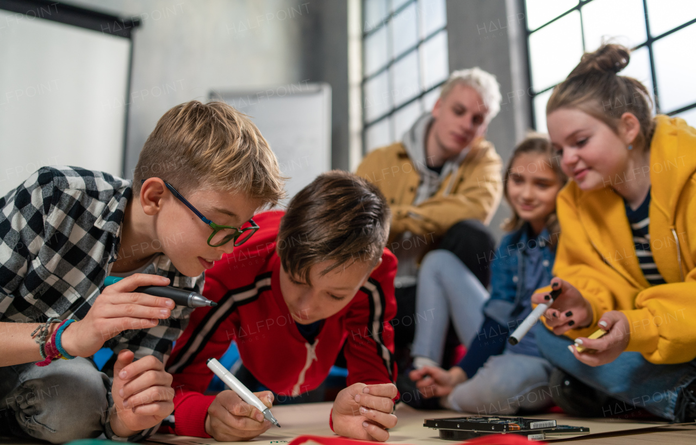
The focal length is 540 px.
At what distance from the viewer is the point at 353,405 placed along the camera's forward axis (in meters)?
0.80

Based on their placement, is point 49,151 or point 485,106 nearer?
point 485,106

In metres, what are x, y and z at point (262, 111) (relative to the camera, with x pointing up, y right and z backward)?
(0.68, -0.52, -3.30)

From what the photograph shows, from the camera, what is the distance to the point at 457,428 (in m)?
0.74

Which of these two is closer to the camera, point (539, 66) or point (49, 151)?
point (539, 66)

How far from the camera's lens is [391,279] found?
106cm

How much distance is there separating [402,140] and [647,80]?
35.5 inches

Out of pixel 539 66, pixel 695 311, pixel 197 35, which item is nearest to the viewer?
pixel 695 311

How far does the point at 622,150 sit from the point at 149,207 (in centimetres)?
93

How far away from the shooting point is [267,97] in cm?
330

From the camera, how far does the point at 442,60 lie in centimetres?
290

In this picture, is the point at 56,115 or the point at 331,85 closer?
the point at 56,115

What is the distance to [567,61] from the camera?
7.32 feet

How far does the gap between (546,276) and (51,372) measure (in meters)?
1.12

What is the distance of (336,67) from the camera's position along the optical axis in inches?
146

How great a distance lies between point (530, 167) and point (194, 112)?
0.99 meters

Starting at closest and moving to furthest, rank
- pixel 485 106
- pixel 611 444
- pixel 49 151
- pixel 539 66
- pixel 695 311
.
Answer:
1. pixel 611 444
2. pixel 695 311
3. pixel 485 106
4. pixel 539 66
5. pixel 49 151

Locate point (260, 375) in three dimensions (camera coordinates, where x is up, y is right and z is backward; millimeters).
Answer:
(-316, -182, -1112)

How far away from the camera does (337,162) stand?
3.62 m

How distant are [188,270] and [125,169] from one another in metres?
2.50

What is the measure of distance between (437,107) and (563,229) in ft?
2.95

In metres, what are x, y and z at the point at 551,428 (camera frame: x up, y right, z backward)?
(-0.28, 0.27, -0.73)

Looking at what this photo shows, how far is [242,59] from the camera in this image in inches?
142
